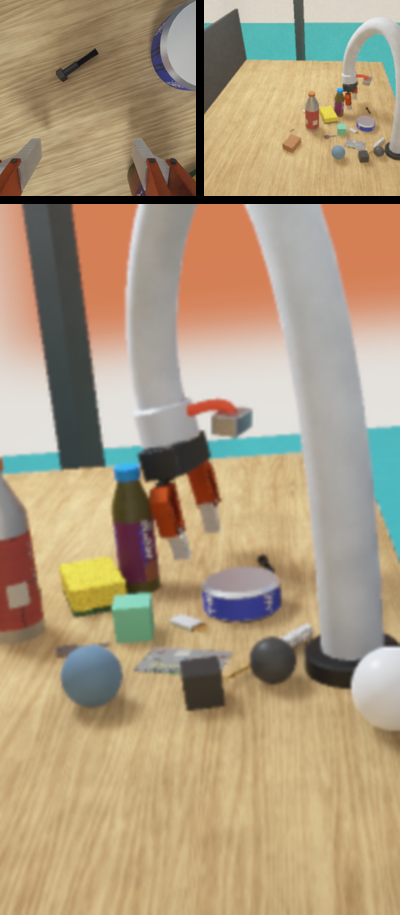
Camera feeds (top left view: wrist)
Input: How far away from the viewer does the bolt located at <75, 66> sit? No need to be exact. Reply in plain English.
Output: The photo places the bolt located at <75, 66> at a depth of 6 inches.
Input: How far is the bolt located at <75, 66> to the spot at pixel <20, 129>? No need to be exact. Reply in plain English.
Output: The straight-line distance between the bolt located at <75, 66> and the spot at pixel <20, 129> is 4 inches.
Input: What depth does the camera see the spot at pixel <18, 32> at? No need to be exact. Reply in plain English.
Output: Measured from the camera, the spot at pixel <18, 32> is 7 inches away.
